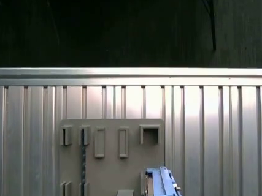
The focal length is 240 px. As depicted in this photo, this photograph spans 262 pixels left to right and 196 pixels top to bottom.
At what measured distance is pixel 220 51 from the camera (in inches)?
49.06

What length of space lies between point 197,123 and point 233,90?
99 mm

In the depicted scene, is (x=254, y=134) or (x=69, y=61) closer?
(x=254, y=134)

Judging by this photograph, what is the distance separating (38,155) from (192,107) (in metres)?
0.324

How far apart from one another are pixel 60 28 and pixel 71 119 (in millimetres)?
966

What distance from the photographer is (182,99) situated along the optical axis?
487mm

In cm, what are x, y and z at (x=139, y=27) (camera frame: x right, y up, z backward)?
(4.7, 36.4, -129.6)

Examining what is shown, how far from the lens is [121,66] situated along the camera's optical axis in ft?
4.197

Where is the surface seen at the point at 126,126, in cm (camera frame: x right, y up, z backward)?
(-0.8, -5.6, -47.4)

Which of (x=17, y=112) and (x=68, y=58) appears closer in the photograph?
(x=17, y=112)

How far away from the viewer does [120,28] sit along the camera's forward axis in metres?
1.305

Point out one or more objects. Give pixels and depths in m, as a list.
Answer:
- grey fixture plate (113, 177): 0.465 m

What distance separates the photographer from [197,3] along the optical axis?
1.288m

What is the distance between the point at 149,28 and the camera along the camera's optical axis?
1291mm

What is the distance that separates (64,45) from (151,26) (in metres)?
0.465

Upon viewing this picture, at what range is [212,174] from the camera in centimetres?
46.7

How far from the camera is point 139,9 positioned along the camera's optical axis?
4.296 ft
